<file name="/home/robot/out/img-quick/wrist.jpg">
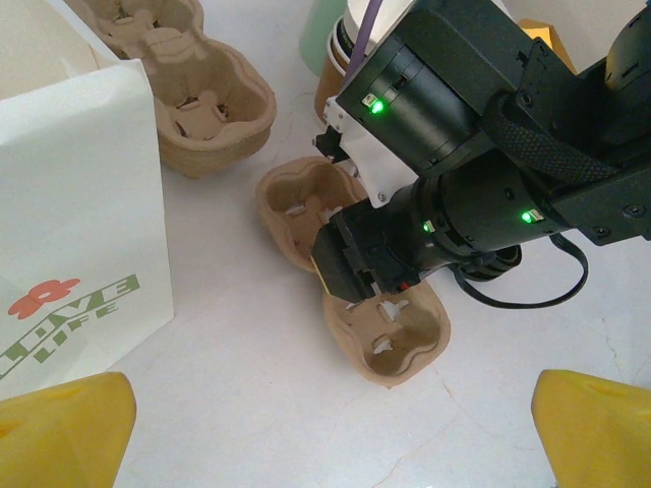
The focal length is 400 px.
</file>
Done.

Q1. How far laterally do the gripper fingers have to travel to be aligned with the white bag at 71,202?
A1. left by 76 mm

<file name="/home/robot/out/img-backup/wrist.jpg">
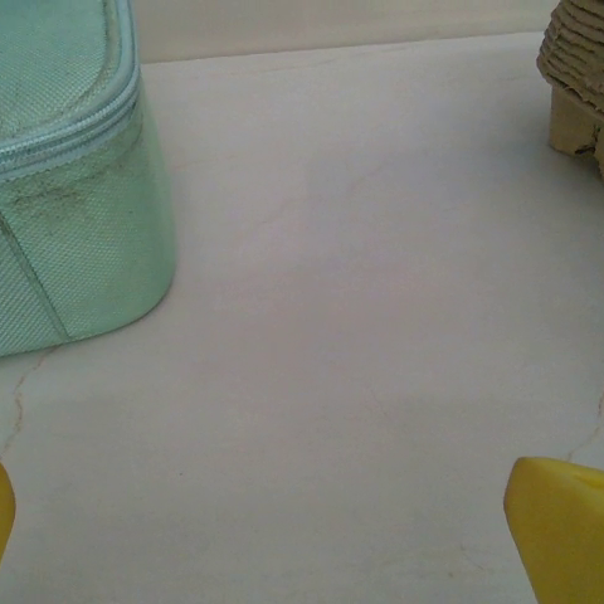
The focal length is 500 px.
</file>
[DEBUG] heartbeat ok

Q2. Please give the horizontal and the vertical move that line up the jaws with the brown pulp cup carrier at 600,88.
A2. right by 147 mm, up by 63 mm

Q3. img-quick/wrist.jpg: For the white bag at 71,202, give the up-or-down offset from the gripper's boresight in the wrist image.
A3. up by 33 mm

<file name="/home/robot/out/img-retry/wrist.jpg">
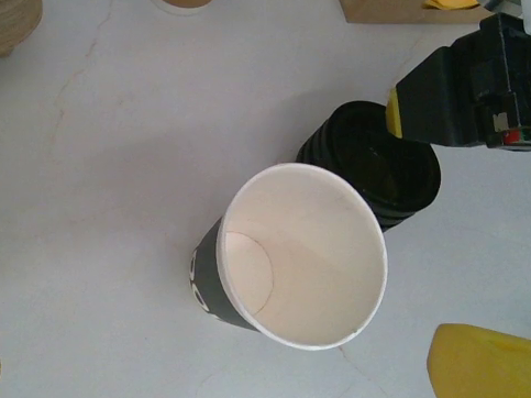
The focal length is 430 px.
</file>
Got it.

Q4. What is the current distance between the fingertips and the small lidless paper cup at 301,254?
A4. 187 mm

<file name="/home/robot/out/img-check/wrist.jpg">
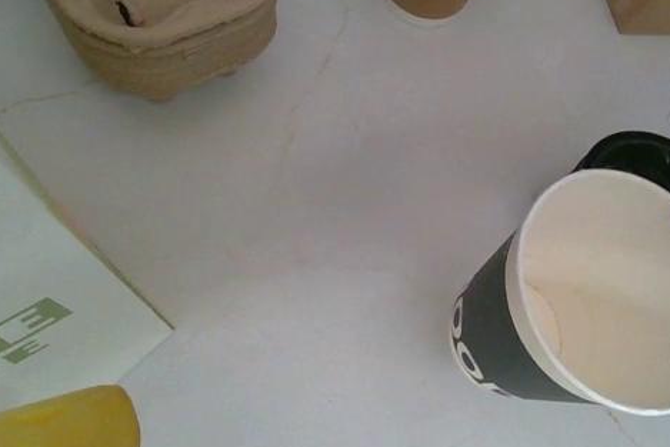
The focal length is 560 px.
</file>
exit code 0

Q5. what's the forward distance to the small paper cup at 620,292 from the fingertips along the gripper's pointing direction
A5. 136 mm

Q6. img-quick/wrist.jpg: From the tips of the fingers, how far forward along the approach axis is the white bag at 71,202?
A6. 39 mm

